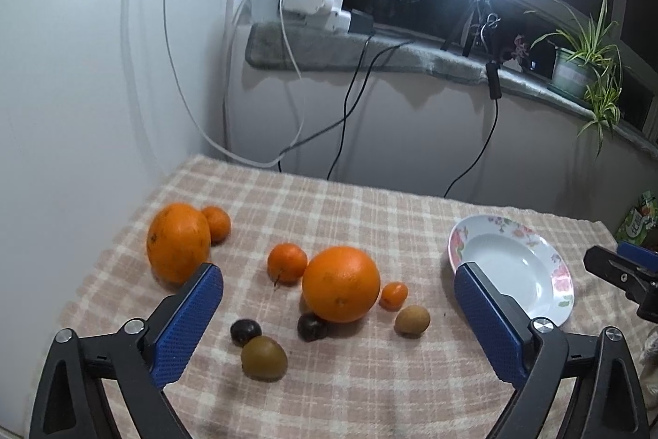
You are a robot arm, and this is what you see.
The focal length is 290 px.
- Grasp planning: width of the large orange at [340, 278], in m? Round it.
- Roughly 0.06 m.
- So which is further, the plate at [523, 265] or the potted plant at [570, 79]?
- It's the potted plant.
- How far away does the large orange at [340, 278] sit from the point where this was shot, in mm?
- Maybe 206 mm.
